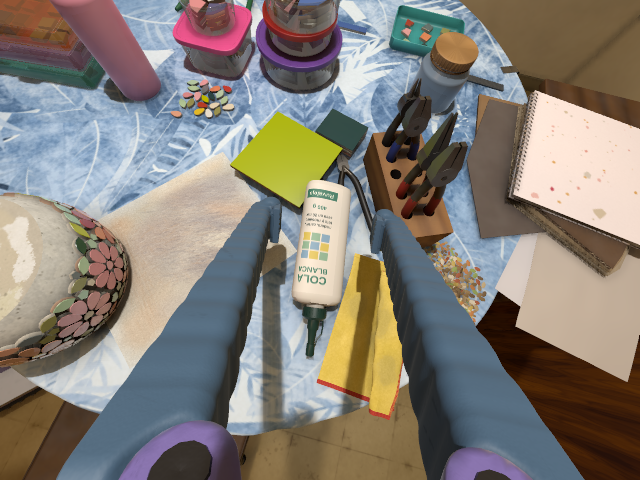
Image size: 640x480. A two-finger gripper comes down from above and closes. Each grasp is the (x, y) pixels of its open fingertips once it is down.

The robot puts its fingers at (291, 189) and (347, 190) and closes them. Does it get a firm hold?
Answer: No

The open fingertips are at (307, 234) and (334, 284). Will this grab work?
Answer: No

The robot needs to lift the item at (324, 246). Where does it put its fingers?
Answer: [[289, 262], [350, 270]]

